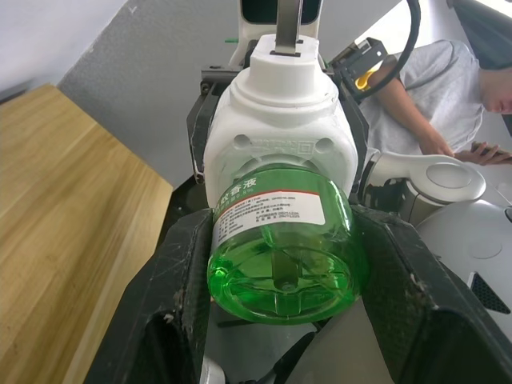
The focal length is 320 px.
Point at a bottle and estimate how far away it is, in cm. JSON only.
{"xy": [289, 264], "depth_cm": 7.4}
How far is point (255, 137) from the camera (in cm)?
9.3
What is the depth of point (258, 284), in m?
0.079
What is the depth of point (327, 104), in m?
0.093
